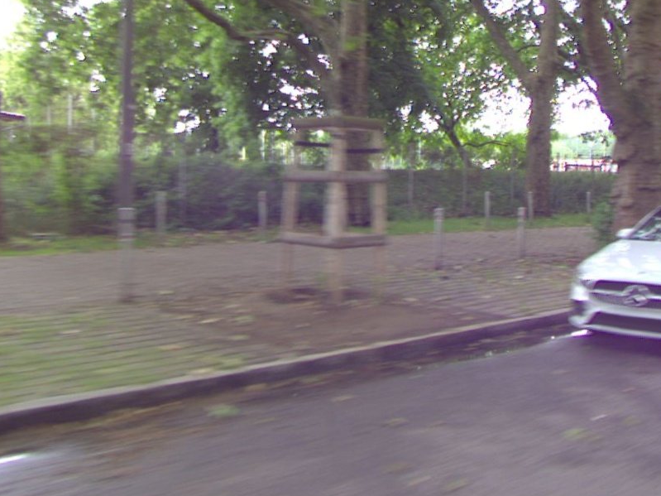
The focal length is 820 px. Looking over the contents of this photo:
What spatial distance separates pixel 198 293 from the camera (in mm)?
9417

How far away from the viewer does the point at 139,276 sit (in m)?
10.6

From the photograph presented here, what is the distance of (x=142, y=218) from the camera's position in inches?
685

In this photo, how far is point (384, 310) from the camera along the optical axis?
8413 mm

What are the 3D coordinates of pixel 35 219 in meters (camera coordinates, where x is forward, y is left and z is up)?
(15.03, 5.53, 0.50)

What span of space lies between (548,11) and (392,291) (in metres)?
16.5

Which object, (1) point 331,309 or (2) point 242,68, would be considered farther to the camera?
(2) point 242,68

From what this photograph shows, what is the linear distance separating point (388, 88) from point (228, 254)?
60.0ft

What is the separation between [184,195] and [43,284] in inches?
301

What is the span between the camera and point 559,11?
23947 millimetres

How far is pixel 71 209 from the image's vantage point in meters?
15.4

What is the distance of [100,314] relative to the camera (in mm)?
7978

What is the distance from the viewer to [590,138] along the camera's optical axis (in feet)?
110

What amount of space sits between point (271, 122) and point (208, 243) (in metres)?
13.1

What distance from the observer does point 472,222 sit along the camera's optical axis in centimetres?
2075

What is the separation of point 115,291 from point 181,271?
1767 millimetres

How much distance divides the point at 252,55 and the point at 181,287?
1790 cm

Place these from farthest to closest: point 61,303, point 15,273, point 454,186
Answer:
point 454,186 → point 15,273 → point 61,303

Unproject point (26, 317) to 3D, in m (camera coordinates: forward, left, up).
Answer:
(7.59, 2.86, -0.63)

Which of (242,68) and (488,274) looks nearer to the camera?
(488,274)

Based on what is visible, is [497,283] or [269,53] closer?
[497,283]

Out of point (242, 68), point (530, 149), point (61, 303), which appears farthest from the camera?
point (242, 68)

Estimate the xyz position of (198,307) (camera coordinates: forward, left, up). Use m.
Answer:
(8.57, 1.39, -0.60)
